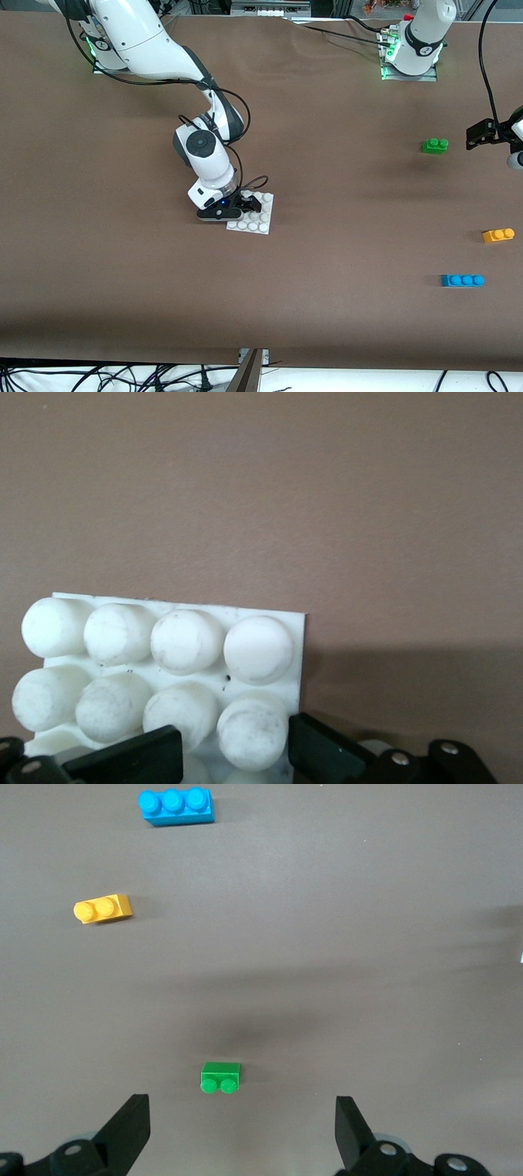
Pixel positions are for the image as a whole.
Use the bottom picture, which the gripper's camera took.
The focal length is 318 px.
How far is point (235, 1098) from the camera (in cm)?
59.4
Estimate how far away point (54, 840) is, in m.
0.47
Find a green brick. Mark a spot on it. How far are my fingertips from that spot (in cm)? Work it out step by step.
Where the fingertips would meet: at (244, 1103), depth ≈ 16.4 cm
Green brick: at (221, 1077), depth ≈ 53.3 cm
Forward = object depth − fingertip depth = 53.3 − 16.4 = 36.9 cm
Right of the fingertips ≈ -6.1 cm
Down from the fingertips ≈ 9.5 cm
Straight-line distance = √(forward² + right² + down²) = √(36.9² + (-6.1)² + 9.5²) = 38.6 cm
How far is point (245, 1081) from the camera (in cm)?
58.5
